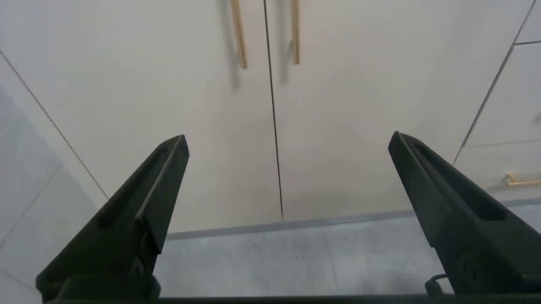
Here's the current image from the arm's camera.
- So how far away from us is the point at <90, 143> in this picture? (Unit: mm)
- 502 mm, roughly.
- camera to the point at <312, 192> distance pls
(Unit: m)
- It's roughly 0.645 m from the lens.
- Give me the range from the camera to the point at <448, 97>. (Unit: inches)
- The point at <448, 97> sits about 19.7 in away.
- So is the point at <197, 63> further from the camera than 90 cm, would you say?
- nope
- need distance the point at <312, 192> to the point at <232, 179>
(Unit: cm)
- They're about 19.3 cm apart.
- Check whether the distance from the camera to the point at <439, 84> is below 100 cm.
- yep
